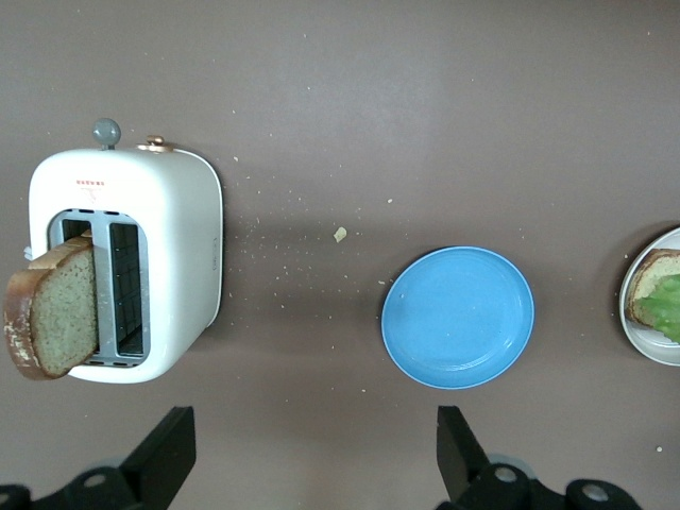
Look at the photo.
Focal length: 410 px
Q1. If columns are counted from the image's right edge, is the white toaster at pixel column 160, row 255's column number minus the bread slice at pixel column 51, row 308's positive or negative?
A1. negative

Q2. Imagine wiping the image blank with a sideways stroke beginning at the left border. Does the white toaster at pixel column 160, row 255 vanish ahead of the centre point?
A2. yes

